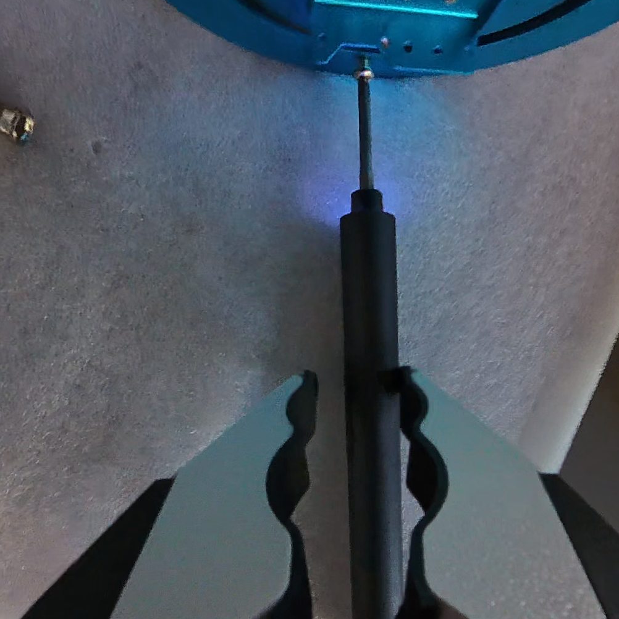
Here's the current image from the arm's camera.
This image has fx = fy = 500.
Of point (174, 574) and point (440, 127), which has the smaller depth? Point (174, 574)
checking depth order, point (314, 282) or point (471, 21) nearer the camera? Point (471, 21)
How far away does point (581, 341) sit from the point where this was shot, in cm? Around 16.9 cm
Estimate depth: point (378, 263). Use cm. Around 14.9 cm
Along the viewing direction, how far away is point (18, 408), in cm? Around 14.5 cm
